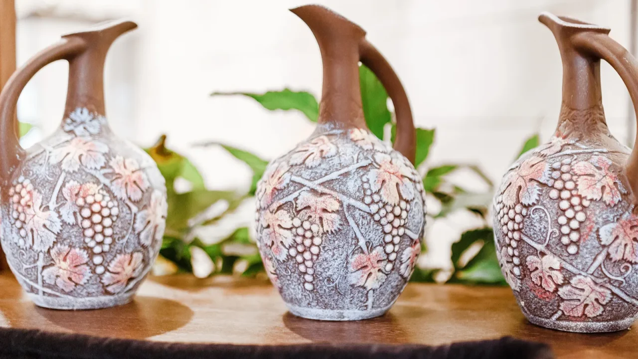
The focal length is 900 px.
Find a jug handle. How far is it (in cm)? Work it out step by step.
Location: (396, 97)
Endpoints: (364, 38), (412, 163)
Apparent size = √((412 - 364)² + (163 - 38)²) = 134 px
True size ≈ 12.6 cm
Distance from the camera = focal length · true size / apparent size = 900 · 12.6 / 134 = 84.6 cm
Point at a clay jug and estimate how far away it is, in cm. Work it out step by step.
Location: (343, 191)
Endpoints: (335, 319), (351, 23)
Apparent size = √((351 - 335)² + (319 - 23)²) = 296 px
True size ≈ 25.5 cm
Distance from the camera = focal length · true size / apparent size = 900 · 25.5 / 296 = 77.5 cm
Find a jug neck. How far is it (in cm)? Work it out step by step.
Location: (336, 66)
Endpoints: (325, 8), (348, 127)
Apparent size = √((348 - 325)² + (127 - 8)²) = 121 px
True size ≈ 10.9 cm
Distance from the camera = focal length · true size / apparent size = 900 · 10.9 / 121 = 81.1 cm
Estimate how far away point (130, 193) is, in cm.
80.9
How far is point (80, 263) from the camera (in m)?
0.795
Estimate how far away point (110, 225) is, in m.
0.795
